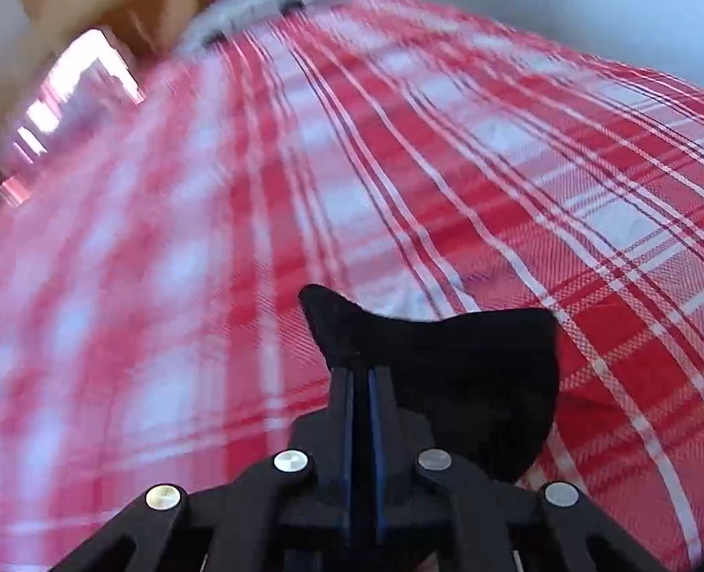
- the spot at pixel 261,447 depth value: 22.8 centimetres
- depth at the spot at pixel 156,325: 36.5 centimetres
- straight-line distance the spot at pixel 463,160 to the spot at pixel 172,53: 152.6 centimetres
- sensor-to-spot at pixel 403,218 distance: 35.7 centimetres
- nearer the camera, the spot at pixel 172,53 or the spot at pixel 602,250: The spot at pixel 602,250
